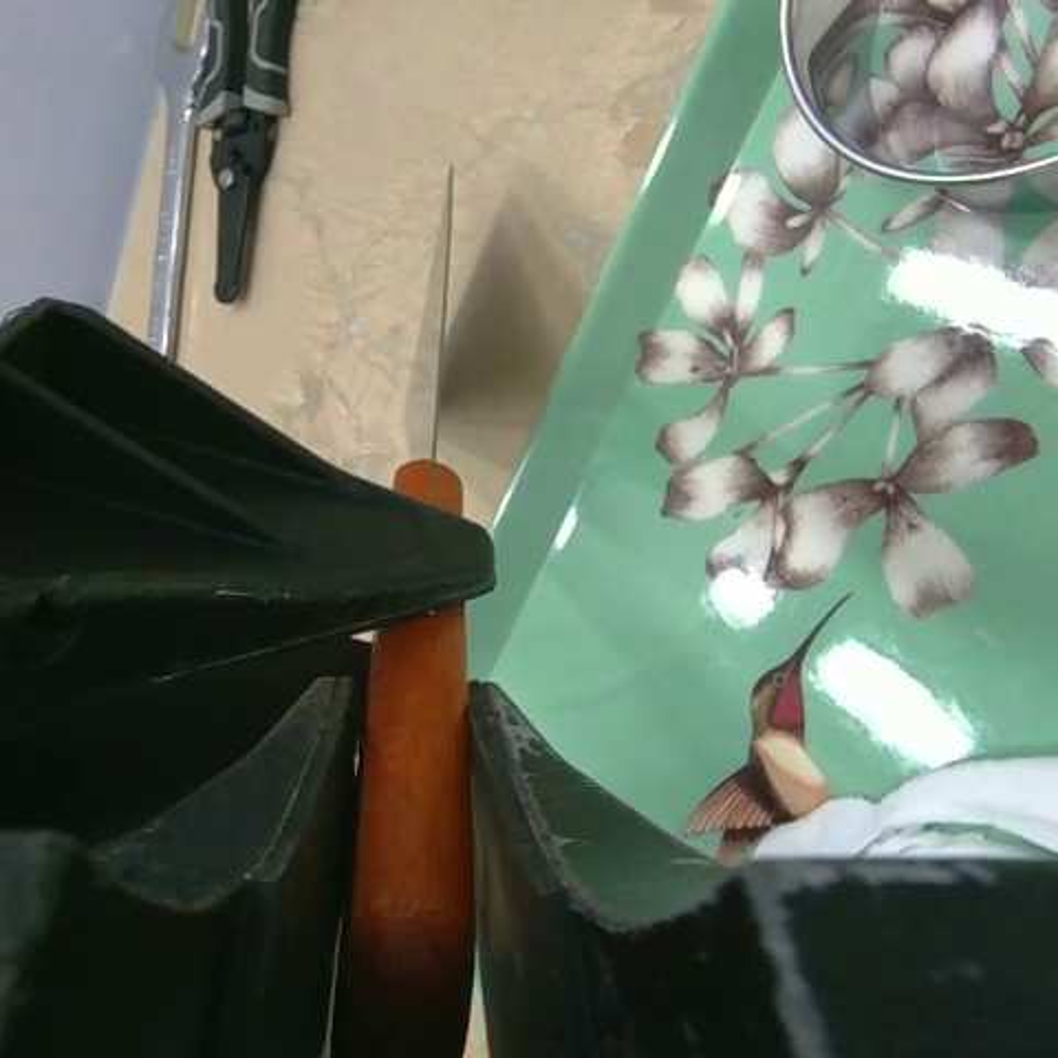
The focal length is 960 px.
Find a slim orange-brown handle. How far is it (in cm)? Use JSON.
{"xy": [408, 942], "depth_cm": 9.9}
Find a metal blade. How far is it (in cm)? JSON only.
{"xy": [428, 364], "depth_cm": 31.4}
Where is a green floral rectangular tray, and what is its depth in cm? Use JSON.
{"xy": [915, 605], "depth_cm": 20.1}
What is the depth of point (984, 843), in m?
0.189
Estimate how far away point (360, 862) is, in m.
0.108
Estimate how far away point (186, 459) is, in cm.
14.6
